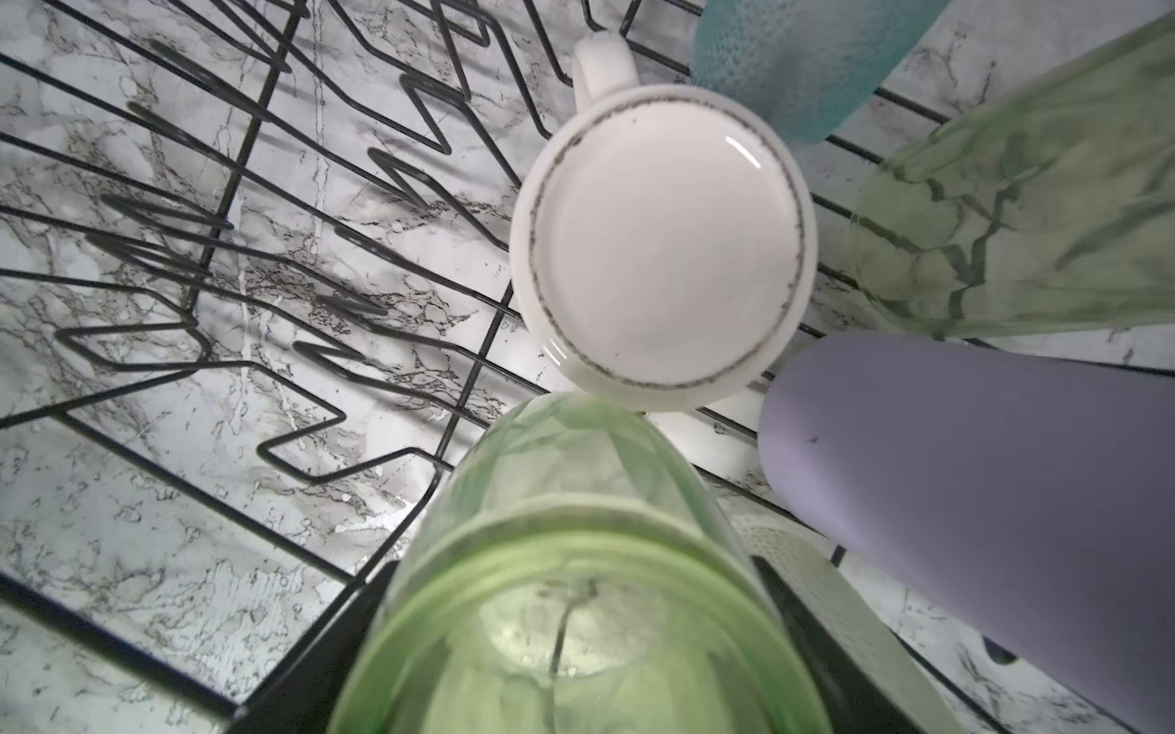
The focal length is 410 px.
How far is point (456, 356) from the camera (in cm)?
21.8
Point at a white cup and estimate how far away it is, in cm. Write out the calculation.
Position in the image: (663, 230)
Opposite edges: (524, 183), (810, 292)
Size in pixels = √((810 − 524)² + (292 − 183)²) = 306 px
Actual size ≈ 8.0 cm
Distance from the camera = focal length × actual size / size in pixels = 410 × 8.0 / 306 = 10.7 cm
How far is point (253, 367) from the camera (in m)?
0.226
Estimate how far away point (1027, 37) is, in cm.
19.9
